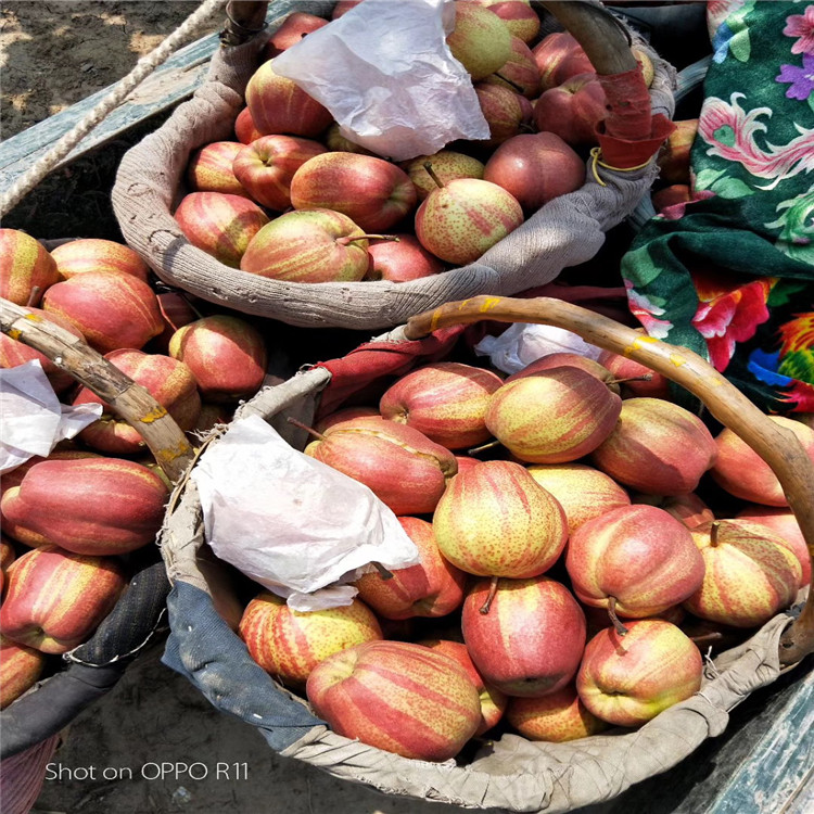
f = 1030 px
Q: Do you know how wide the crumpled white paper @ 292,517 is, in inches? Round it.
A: roughly 5 in
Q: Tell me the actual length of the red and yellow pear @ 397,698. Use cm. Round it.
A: roughly 9 cm
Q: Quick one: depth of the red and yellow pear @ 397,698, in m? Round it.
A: roughly 0.52 m
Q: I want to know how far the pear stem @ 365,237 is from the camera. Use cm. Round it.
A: roughly 67 cm
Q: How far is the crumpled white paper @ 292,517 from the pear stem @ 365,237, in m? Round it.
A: roughly 0.20 m
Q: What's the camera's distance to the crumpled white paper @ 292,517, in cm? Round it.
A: roughly 56 cm
